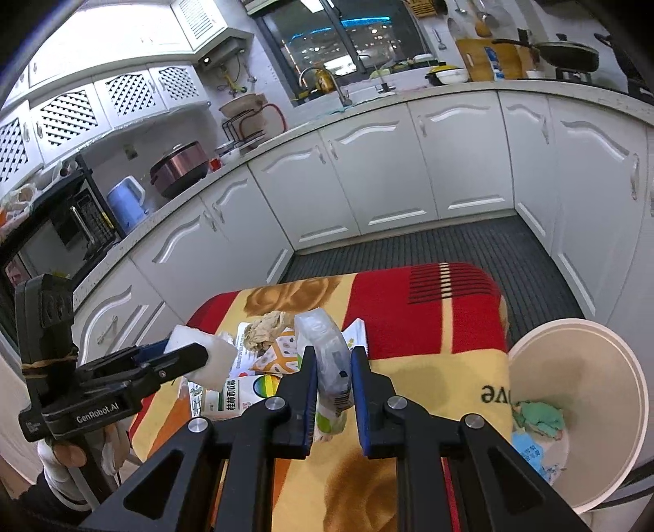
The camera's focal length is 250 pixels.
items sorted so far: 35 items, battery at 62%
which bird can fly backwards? the hummingbird
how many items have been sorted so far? 35 items have been sorted so far.
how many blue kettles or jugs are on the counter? There is one blue jug-like kettle on the counter.
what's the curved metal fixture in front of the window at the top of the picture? Faucet
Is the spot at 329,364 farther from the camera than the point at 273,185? No.
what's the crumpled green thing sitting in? The crumpled green thing is in the round cream-coloured bin on the right.
